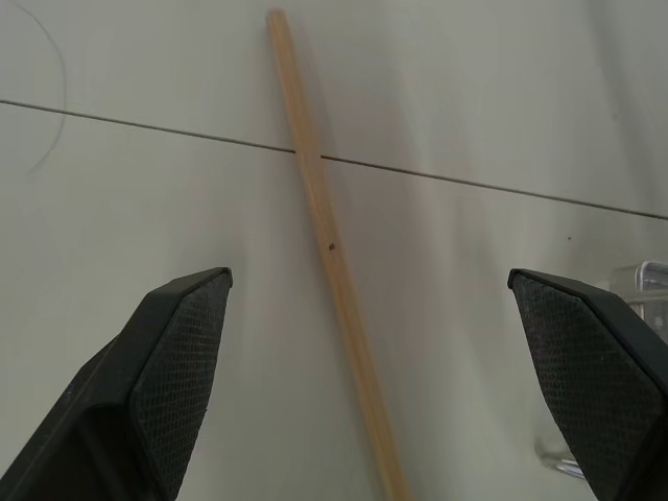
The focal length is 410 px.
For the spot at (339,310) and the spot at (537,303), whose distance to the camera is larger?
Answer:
spot at (339,310)
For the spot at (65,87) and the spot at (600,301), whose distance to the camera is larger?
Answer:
spot at (65,87)
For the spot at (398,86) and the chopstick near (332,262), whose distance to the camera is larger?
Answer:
spot at (398,86)
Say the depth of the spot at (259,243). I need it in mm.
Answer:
139
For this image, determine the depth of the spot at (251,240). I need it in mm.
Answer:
139
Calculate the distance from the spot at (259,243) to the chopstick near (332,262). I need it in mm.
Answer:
25
